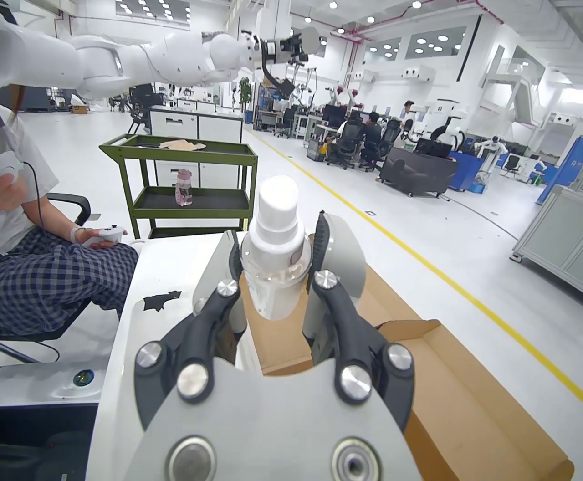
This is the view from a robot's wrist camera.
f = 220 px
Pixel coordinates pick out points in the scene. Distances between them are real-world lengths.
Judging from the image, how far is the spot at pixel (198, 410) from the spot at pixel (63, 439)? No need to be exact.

84 centimetres.

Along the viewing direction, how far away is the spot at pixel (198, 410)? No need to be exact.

5 centimetres.

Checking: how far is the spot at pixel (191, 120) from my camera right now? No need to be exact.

168 centimetres.

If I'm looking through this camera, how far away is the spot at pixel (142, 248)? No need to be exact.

68 centimetres.

